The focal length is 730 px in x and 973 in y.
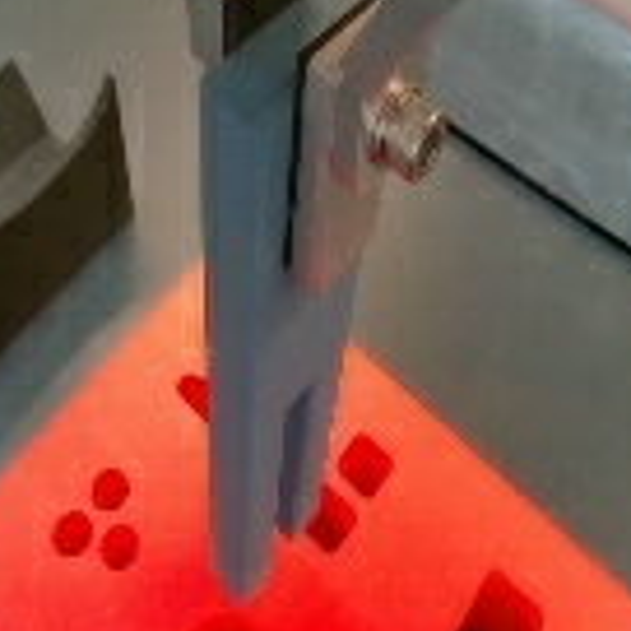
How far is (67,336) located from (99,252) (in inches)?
1.87

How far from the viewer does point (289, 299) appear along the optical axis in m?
0.164

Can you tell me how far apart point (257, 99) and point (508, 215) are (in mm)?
340

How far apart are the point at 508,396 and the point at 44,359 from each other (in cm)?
24.4

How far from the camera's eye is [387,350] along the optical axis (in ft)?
1.294

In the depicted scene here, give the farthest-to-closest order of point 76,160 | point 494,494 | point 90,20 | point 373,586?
point 90,20 → point 76,160 → point 494,494 → point 373,586

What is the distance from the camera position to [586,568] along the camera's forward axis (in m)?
0.289

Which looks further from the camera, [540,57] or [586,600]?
[540,57]

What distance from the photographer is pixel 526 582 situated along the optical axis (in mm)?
284

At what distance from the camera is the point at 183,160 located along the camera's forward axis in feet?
1.491

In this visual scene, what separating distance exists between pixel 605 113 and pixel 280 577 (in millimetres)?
287

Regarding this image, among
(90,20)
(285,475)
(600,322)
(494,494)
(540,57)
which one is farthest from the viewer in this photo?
(90,20)

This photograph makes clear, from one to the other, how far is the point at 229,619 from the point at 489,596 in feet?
0.341

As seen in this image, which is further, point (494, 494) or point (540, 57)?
point (540, 57)

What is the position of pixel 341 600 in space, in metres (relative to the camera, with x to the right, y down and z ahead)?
(0.009, 0.081, 0.275)

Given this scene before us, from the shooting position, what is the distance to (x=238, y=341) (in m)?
0.161

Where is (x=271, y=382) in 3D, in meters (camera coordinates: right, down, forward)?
(-0.011, 0.012, 0.175)

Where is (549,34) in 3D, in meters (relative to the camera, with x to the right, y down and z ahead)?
(0.136, -0.123, 0.445)

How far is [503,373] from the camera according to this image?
392mm

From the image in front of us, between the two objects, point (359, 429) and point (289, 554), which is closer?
point (289, 554)

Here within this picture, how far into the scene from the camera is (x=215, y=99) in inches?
5.12

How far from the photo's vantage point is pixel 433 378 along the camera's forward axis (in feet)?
1.273
